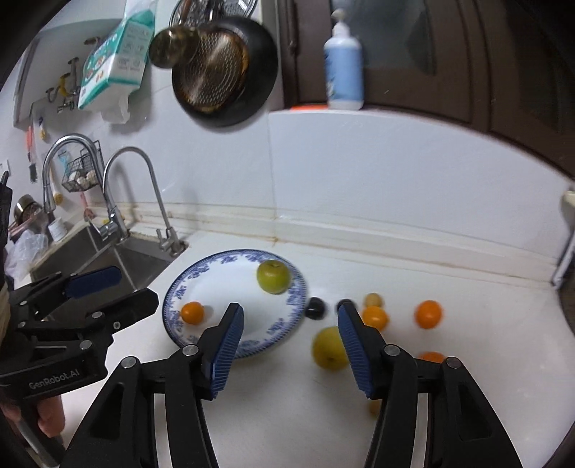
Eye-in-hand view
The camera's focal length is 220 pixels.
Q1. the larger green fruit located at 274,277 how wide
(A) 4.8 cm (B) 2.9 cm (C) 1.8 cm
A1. (A)

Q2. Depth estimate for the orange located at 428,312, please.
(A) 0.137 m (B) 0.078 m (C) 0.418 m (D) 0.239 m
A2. (D)

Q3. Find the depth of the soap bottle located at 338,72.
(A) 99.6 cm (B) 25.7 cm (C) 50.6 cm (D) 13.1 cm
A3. (B)

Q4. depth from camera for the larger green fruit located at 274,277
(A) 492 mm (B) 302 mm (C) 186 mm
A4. (B)

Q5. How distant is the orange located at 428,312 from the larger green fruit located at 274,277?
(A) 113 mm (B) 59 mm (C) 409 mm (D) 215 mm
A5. (D)

